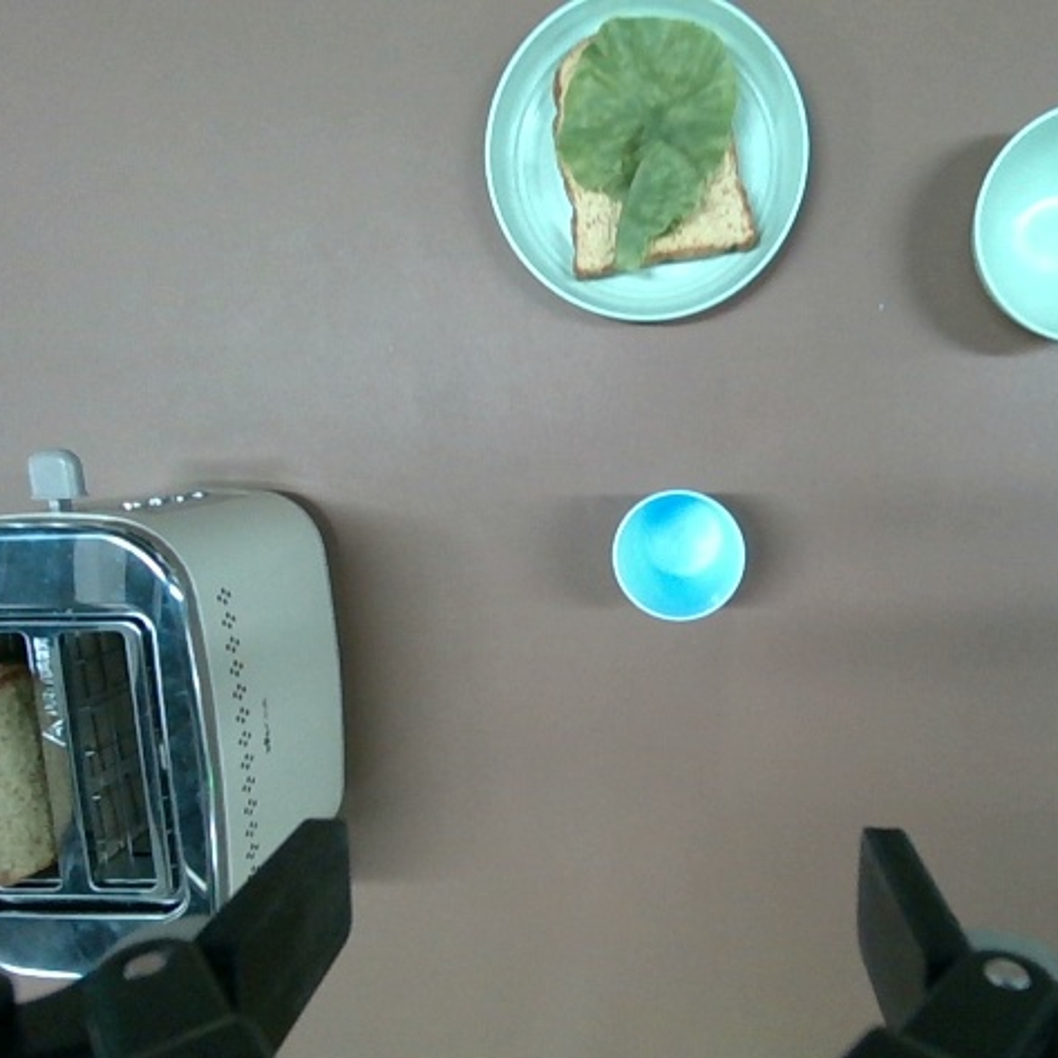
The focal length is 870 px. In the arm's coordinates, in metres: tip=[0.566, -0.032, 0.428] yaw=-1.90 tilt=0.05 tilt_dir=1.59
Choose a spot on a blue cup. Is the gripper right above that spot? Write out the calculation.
Blue cup: at (681, 553)
Spot straight below the gripper: (677, 571)
Gap right in the picture ≈ 0.003 m
Gap up in the picture ≈ 0.013 m
Picture right, in the arm's axes = (cos(yaw), sin(yaw)) = (cos(-1.90), sin(-1.90)) = (-0.323, -0.946)
Picture up, in the arm's axes = (-sin(yaw), cos(yaw)) = (0.946, -0.323)
Move = gap right × picture right + gap up × picture up = 0.003 × (-0.323, -0.946) + 0.013 × (0.946, -0.323) = (0.011, -0.007) m
New position = tip + move = (0.566, -0.032) + (0.011, -0.007) = (0.577, -0.039) m
Distance to move = √(0.011² + (-0.007)²) = 0.013 m
Lined up (within 0.02 m)? 0.013 < 0.02, so yes
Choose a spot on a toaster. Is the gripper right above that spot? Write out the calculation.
Toaster: at (168, 620)
Spot straight below the gripper: (677, 571)
Gap right in the picture ≈ -0.246 m
Gap up in the picture ≈ 0.003 m
Picture right, in the arm's axes = (cos(yaw), sin(yaw)) = (cos(-1.90), sin(-1.90)) = (-0.323, -0.946)
Picture up, in the arm's axes = (-sin(yaw), cos(yaw)) = (0.946, -0.323)
Move = gap right × picture right + gap up × picture up = -0.246 × (-0.323, -0.946) + 0.003 × (0.946, -0.323) = (0.082, 0.232) m
New position = tip + move = (0.566, -0.032) + (0.082, 0.232) = (0.648, 0.200) m
Distance to move = √(0.082² + 0.232²) = 0.246 m
Lined up (within 0.02 m)? 0.246 ≥ 0.02, so no
